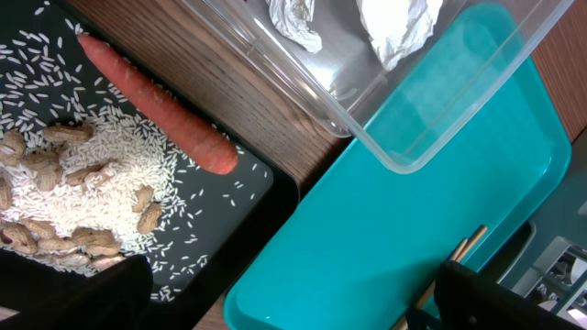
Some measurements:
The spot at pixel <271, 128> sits 257 mm from the camera.
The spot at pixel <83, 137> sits 204 mm from the camera.
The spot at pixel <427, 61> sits 278 mm from the camera.
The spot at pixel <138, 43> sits 204 mm from the camera.
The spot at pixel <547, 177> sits 402 mm from the camera.
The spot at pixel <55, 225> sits 216 mm from the camera.
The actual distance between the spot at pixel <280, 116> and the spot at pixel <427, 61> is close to 150 mm.
